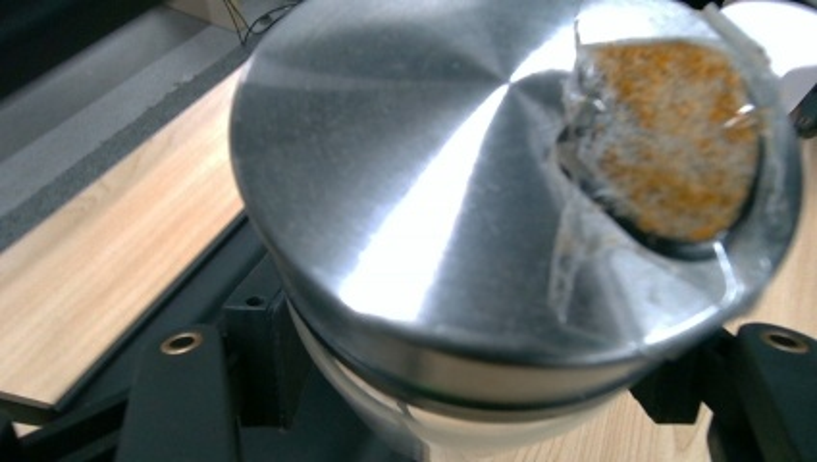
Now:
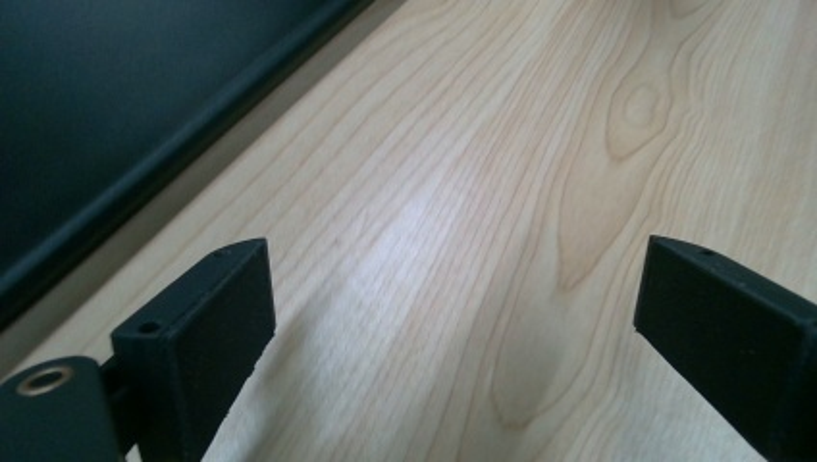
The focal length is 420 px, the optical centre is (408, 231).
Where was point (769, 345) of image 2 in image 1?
on the gripper
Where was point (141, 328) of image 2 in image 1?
on the gripper
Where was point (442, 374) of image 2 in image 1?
out of view
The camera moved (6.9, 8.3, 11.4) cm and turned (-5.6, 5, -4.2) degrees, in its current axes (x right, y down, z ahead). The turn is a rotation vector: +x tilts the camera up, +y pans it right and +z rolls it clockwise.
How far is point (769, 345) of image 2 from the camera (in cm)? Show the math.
Match in image 1: it moves with the camera, so can't triangulate
Depth ≈ 6.5 cm
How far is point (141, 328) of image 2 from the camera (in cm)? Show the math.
Match in image 1: it moves with the camera, so can't triangulate
Depth ≈ 6.0 cm
